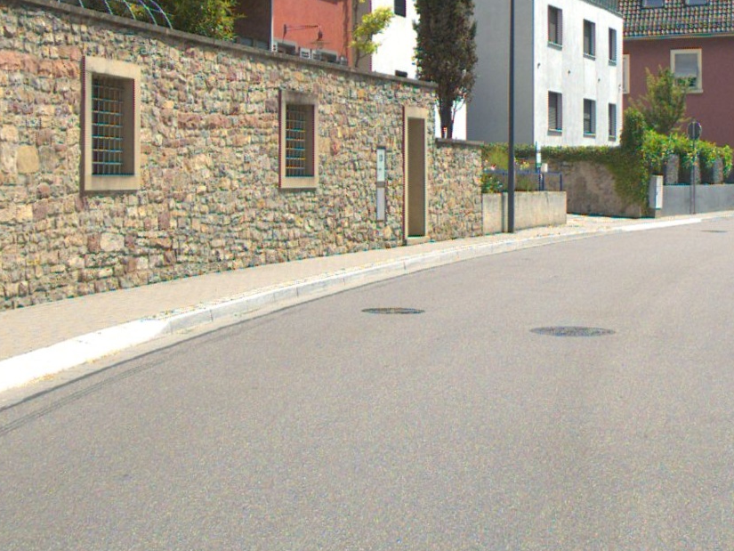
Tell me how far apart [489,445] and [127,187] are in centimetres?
912

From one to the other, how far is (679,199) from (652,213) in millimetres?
3924

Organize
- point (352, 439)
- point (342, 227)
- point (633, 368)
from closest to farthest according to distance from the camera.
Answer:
1. point (352, 439)
2. point (633, 368)
3. point (342, 227)

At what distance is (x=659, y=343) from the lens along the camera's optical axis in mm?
13399

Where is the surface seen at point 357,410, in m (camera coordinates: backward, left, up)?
(-9.40, 0.06, -0.83)

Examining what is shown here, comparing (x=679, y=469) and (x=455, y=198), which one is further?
(x=455, y=198)

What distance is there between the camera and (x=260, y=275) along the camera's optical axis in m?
19.2

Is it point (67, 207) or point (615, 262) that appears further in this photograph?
point (615, 262)

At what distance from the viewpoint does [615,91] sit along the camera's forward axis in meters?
57.7

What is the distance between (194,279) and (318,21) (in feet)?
39.7

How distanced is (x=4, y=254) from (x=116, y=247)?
2458mm

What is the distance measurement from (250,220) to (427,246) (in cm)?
702

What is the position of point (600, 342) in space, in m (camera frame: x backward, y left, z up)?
(-13.36, -2.18, -0.60)

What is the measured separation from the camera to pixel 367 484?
7255mm

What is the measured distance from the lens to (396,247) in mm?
25603

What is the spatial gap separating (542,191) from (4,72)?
23.6 metres

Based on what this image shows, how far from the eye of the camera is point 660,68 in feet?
206

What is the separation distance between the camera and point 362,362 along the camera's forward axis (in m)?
11.8

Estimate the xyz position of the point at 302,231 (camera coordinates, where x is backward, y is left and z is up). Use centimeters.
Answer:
(-2182, 98, 63)

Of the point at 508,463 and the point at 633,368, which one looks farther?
the point at 633,368

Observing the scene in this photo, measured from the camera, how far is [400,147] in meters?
25.7

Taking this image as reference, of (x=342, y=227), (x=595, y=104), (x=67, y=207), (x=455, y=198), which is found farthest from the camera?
(x=595, y=104)

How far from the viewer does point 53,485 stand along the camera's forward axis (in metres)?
7.15
